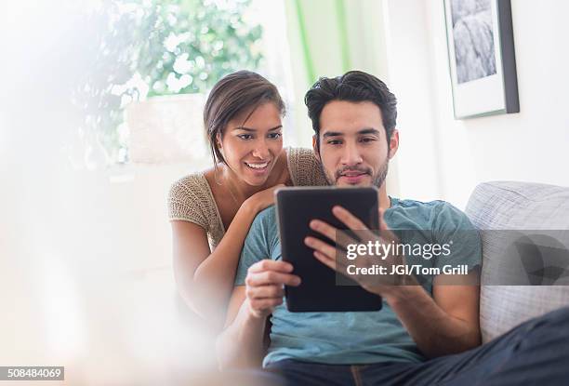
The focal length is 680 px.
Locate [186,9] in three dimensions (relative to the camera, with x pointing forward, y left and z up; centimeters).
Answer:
(436, 63, 117)

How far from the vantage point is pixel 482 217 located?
1605 mm

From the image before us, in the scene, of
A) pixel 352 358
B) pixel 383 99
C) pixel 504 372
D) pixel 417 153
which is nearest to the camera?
pixel 504 372

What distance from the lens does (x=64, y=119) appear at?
12.5 ft

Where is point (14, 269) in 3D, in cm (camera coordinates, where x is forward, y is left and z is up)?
(296, 117, -33)

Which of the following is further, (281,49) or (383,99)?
(281,49)

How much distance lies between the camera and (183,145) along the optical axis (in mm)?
3797

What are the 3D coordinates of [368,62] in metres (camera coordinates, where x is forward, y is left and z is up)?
(3.55, -0.44, 0.68)

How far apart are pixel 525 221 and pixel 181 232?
0.99m

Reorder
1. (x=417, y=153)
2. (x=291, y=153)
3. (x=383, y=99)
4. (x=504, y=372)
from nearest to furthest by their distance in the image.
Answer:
(x=504, y=372)
(x=383, y=99)
(x=291, y=153)
(x=417, y=153)

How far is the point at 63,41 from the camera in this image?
372 centimetres

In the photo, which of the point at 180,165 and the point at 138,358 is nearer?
the point at 138,358

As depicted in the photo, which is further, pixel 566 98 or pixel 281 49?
pixel 281 49

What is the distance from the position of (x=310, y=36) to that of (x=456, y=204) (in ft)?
4.10

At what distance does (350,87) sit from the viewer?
176 centimetres

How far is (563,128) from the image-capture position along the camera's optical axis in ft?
6.30

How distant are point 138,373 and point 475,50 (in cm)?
161

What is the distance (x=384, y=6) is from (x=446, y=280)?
2.07 meters

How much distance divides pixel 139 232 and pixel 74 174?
47 cm

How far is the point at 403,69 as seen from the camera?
320 centimetres

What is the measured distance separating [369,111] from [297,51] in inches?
76.7

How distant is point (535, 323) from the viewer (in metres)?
1.10

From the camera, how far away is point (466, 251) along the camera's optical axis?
4.97 feet
